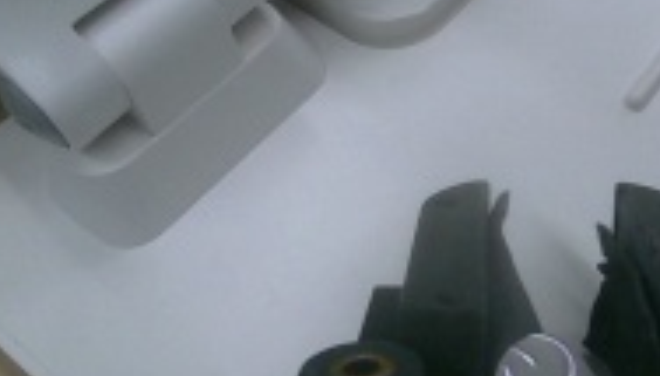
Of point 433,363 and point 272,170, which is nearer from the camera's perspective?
point 433,363

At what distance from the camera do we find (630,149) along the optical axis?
121 millimetres

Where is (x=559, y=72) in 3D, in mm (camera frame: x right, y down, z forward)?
(40, -21, 130)

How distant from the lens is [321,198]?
12.5cm

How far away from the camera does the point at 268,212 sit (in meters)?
0.125

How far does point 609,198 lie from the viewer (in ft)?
0.383

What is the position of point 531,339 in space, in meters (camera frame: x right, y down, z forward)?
(0.025, 0.019, 0.092)

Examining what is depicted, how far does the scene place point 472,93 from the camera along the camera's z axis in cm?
13.1

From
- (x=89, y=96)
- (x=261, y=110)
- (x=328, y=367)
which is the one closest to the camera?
(x=328, y=367)

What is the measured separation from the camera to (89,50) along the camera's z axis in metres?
0.108

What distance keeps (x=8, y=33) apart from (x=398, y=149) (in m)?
0.057

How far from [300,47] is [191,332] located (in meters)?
0.049

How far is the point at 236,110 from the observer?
0.126 metres

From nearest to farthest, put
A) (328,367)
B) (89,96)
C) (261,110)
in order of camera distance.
(328,367) < (89,96) < (261,110)

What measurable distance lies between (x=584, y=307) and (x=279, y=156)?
5.8 centimetres

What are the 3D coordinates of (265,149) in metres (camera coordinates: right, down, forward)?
(-0.010, -0.006, 0.131)

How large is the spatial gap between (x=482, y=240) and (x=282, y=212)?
4.7cm

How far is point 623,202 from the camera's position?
8.7cm

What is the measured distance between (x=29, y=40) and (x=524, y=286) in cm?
7.0

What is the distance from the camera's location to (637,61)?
0.129 meters

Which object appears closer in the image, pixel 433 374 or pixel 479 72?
pixel 433 374

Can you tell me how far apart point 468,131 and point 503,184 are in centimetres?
1.2

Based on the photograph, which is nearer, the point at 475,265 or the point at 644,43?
the point at 475,265
